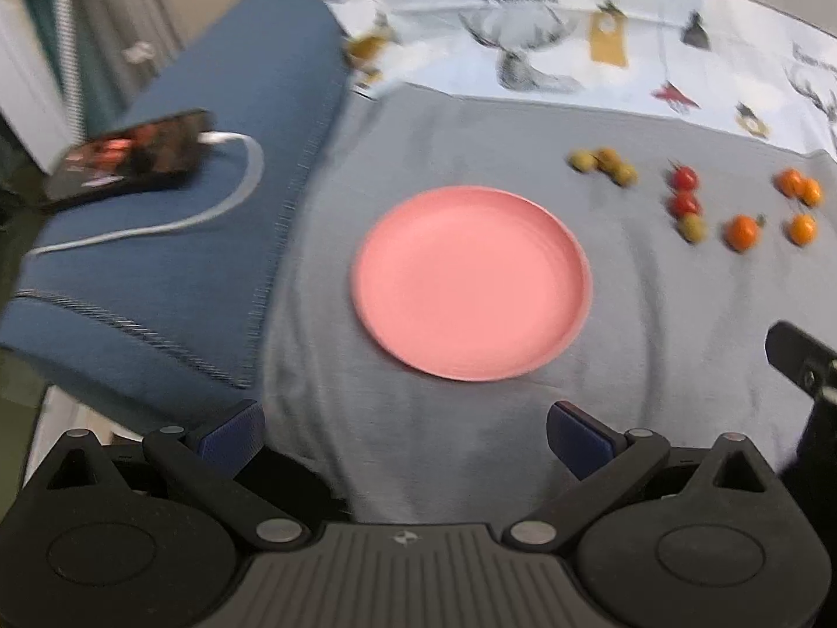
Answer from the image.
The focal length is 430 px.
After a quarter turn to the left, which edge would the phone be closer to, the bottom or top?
bottom
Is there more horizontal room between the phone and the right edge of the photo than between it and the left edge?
yes
